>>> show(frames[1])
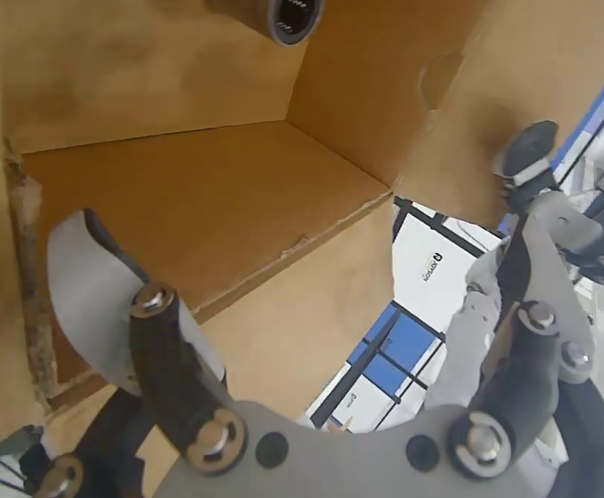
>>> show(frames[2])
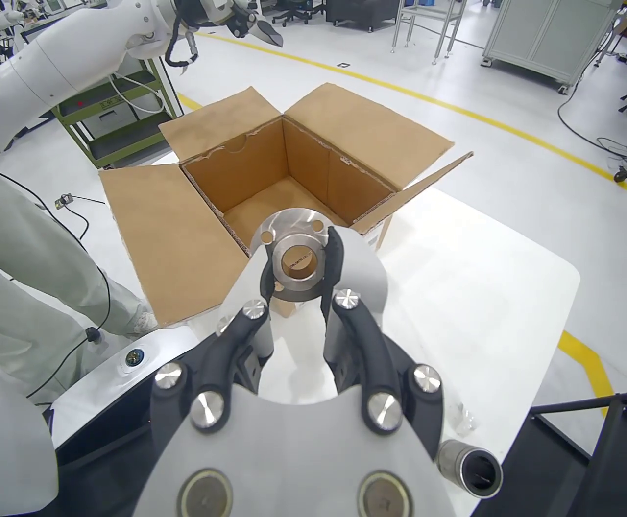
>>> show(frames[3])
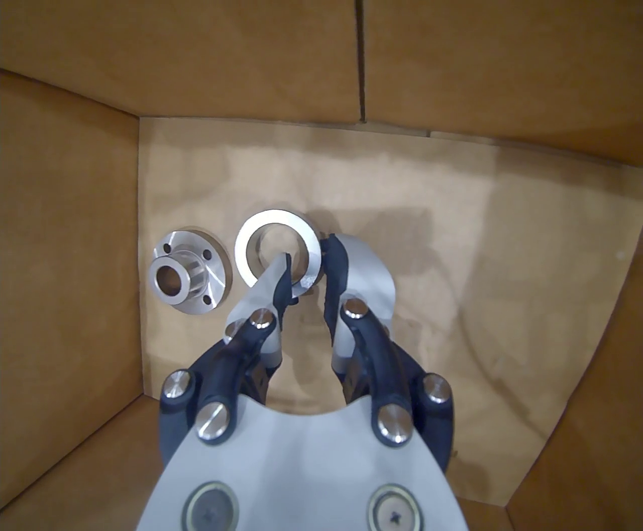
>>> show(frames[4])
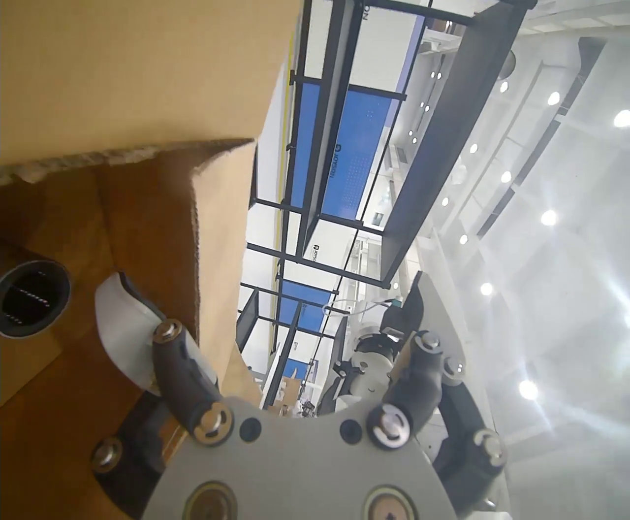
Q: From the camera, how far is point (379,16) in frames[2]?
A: 2855 mm
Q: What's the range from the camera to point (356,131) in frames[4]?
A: 2475 mm
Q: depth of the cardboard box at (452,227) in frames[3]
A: 119 mm
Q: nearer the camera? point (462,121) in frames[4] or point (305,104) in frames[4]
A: Point (462,121) in frames[4]
